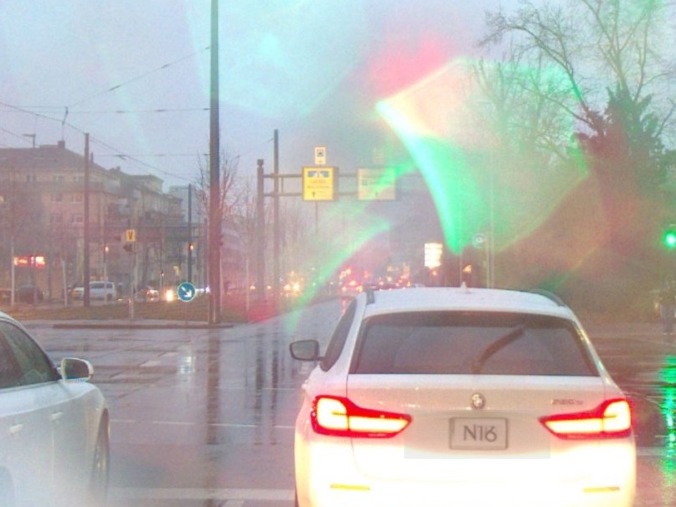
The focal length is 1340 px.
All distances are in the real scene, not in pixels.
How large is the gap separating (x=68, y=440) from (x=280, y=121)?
62229 millimetres

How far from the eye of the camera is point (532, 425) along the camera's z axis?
20.9 feet

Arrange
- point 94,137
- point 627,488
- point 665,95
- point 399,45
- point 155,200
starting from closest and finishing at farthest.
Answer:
point 627,488, point 665,95, point 155,200, point 94,137, point 399,45

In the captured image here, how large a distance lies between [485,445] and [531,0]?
2.06 metres

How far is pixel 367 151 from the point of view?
6931cm

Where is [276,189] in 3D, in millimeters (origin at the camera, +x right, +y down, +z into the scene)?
(-3158, -3124, 69448)

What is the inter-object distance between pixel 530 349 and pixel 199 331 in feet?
128

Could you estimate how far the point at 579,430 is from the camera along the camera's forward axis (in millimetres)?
6427

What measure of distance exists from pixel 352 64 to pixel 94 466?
61.7 m

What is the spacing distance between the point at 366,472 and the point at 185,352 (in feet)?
128

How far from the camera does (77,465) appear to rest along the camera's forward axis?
771 centimetres

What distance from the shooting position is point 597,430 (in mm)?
6401

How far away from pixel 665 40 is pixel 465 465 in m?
11.4

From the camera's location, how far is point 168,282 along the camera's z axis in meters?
44.9

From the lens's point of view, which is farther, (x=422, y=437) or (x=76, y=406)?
(x=76, y=406)

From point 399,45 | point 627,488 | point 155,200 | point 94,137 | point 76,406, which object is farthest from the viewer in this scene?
point 399,45

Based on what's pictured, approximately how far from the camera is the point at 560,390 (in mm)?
6412

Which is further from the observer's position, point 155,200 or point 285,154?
point 285,154

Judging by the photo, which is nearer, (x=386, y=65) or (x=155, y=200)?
(x=155, y=200)

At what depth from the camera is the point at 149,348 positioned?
44.8m

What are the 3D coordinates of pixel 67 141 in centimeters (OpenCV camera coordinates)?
(-962, -380, 4856)

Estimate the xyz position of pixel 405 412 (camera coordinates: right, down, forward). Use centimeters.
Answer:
(32, 73, 641)

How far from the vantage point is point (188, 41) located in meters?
68.3
